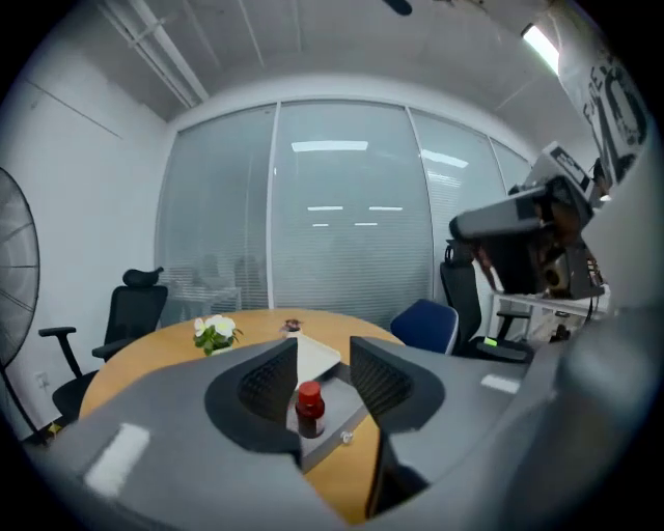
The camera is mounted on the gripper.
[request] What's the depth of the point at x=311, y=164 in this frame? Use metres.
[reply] It's 0.960 metres away.
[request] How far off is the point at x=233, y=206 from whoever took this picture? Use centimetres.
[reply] Estimated at 94.1 centimetres.
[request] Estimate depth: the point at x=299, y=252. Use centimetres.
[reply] 95.9 centimetres, roughly.
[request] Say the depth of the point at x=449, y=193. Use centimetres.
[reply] The depth is 98.3 centimetres.
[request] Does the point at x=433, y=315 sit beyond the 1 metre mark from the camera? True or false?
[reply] false
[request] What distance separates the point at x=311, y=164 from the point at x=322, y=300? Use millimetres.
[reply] Around 916 millimetres.
